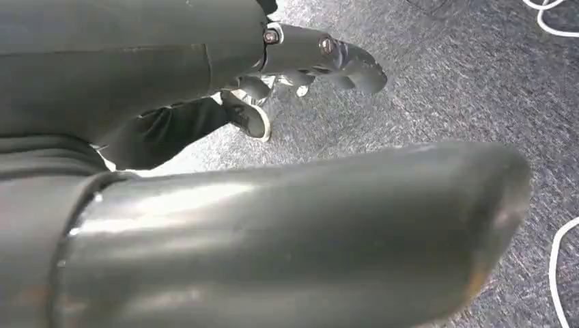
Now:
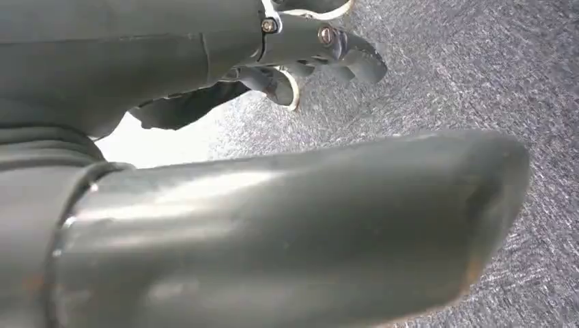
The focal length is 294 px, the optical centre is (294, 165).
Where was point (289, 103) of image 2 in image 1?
[261, 135]
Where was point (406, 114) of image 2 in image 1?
[369, 142]
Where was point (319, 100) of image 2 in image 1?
[289, 131]
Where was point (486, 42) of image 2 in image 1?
[432, 75]
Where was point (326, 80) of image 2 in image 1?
[295, 113]
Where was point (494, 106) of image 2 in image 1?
[443, 132]
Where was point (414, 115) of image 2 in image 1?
[375, 143]
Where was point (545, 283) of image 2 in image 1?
[498, 294]
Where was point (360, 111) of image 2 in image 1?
[327, 141]
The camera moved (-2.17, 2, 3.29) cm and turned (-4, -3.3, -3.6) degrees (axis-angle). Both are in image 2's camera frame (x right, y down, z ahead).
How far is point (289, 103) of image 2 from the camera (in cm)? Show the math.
Same point in image 1: (261, 135)
Lens distortion: small
Without the rotation = (261, 135) rotated by (4, 3.3, 3.6) degrees = (280, 113)
Disparity in y = 113 - 103 = 10 px
Pixels from centre = 113 - 165 = -52 px
Depth = (focal length · move down - pixels from centre · move ahead) / disparity = (294 · 2 - (-52) · 3.29) / 10 = (588 - (-171.08)) / 10 = 759.08 / 10 = 75.9 cm
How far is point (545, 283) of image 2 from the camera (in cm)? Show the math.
Same point in image 1: (498, 294)
Lens distortion: small
Without the rotation = (498, 294) rotated by (4, 3.3, 3.6) degrees = (509, 288)
Disparity in x = 509 - 545 = -36 px
Pixels from centre = 509 - 294 = 215 px
Depth = (focal length · move right - pixels from centre · move ahead) / disparity = (294 · (-2.17) - 215 · 3.29) / (-36) = (-637.98 - 707.35) / (-36) = -1345.33 / (-36) = 37.4 cm
